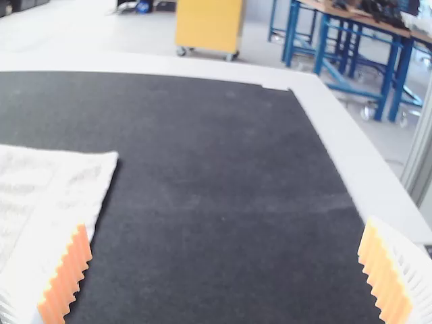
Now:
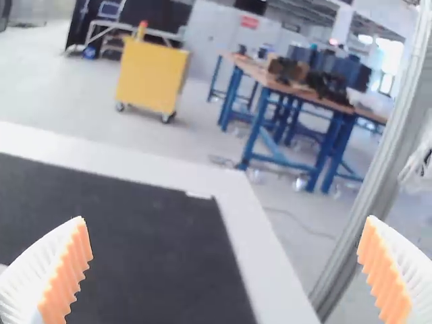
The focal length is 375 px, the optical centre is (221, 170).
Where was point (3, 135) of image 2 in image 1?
[60, 60]
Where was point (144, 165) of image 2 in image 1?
[213, 68]
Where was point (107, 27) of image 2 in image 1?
out of view
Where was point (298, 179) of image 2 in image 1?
[366, 108]
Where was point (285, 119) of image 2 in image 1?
[346, 52]
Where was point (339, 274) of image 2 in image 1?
[418, 174]
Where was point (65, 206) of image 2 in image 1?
[132, 100]
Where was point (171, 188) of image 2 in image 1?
[244, 83]
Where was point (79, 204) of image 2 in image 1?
[148, 97]
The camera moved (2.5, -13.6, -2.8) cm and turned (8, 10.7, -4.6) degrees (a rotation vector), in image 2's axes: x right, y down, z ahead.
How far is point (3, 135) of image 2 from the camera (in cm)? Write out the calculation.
Same point in image 1: (60, 60)
Lens distortion: too large to triangulate
Depth by eye ~ 92.6 cm
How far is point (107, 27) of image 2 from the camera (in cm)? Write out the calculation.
Same point in image 1: out of view, so can't triangulate
Depth by eye ~ 635.8 cm
